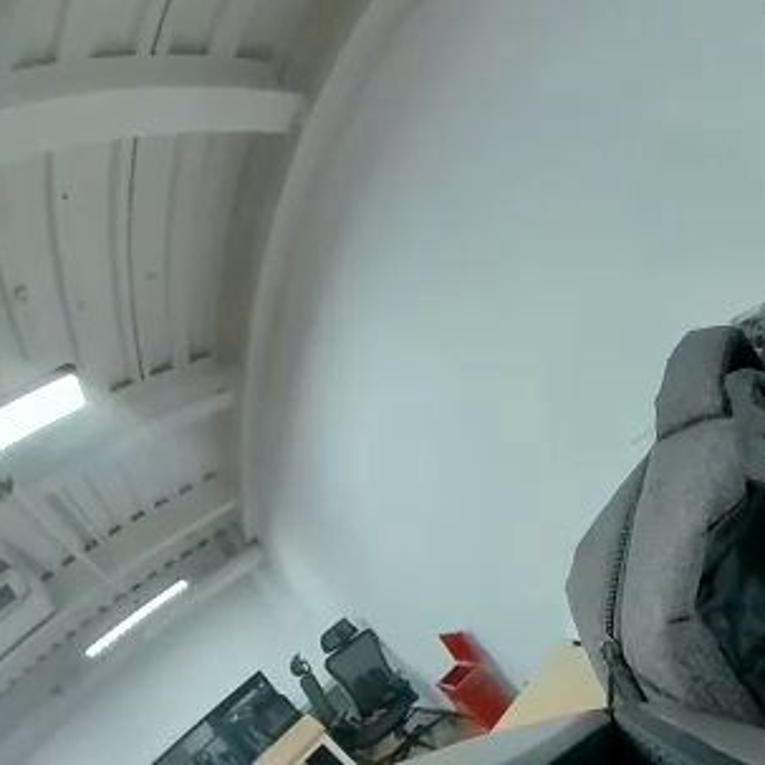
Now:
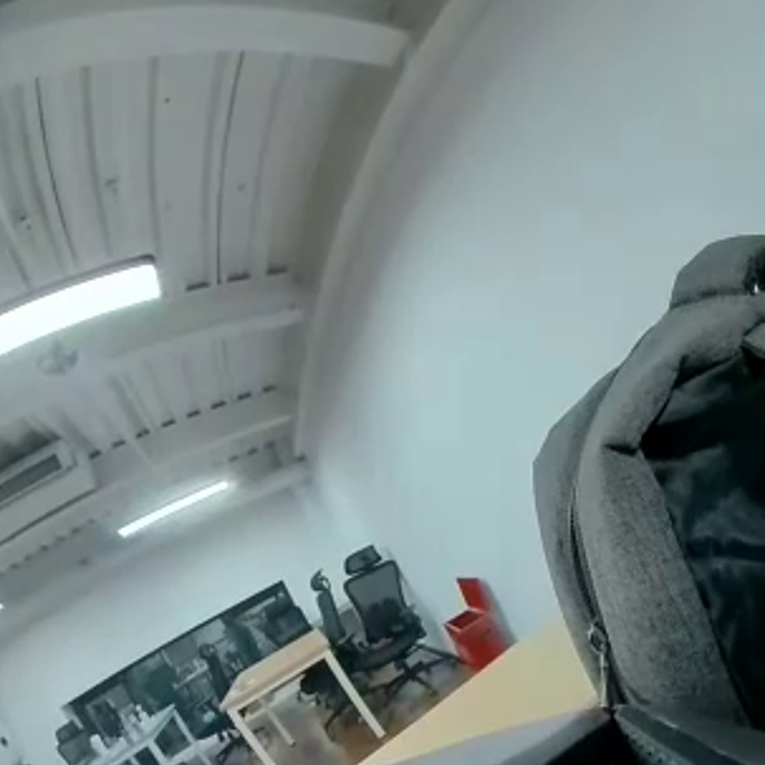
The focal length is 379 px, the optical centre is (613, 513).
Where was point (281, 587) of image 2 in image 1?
[260, 677]
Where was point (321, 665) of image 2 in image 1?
[321, 750]
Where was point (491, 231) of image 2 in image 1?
[412, 287]
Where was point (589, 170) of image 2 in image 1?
[502, 214]
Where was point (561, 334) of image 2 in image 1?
[501, 380]
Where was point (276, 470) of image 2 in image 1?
[231, 559]
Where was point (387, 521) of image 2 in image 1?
[354, 590]
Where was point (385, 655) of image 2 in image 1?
[382, 726]
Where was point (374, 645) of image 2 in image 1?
[369, 718]
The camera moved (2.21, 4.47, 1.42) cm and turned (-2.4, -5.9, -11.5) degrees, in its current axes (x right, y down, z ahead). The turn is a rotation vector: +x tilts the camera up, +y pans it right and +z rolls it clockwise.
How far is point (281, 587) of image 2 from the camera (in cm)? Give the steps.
Match in image 1: (260, 677)
Lens distortion: too large to triangulate
Estimated depth ~ 355.9 cm
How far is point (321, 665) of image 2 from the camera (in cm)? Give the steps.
Match in image 1: (321, 750)
Lens distortion: too large to triangulate
Estimated depth ~ 237.8 cm
